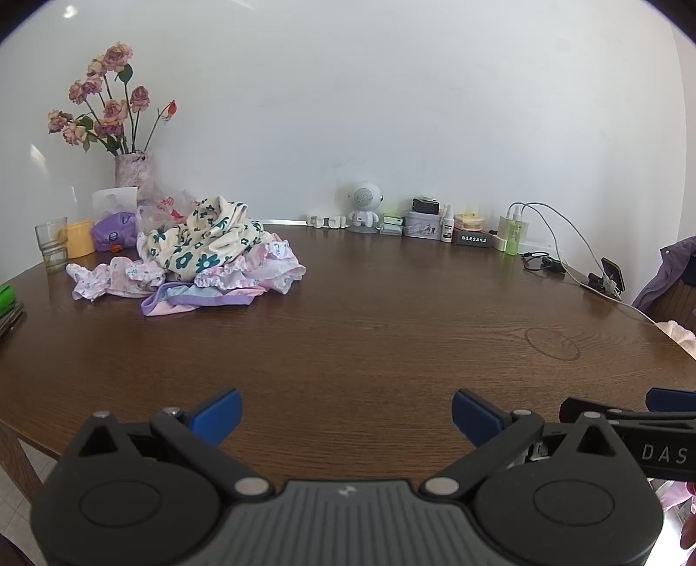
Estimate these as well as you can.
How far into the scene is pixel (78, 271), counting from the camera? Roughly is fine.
From the viewpoint of this photo, pixel (78, 271) is 36 centimeters away.
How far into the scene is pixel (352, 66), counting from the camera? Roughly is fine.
From the viewpoint of this photo, pixel (352, 66) is 65 centimeters away.
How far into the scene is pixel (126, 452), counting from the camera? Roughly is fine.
From the viewpoint of this photo, pixel (126, 452) is 6 centimeters away.
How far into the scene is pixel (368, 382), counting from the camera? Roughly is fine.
From the viewpoint of this photo, pixel (368, 382) is 27 centimeters away.
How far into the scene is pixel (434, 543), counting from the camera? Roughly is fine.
From the viewpoint of this photo, pixel (434, 543) is 4 centimeters away.
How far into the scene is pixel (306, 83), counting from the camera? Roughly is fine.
From the viewpoint of this photo, pixel (306, 83) is 67 centimeters away.
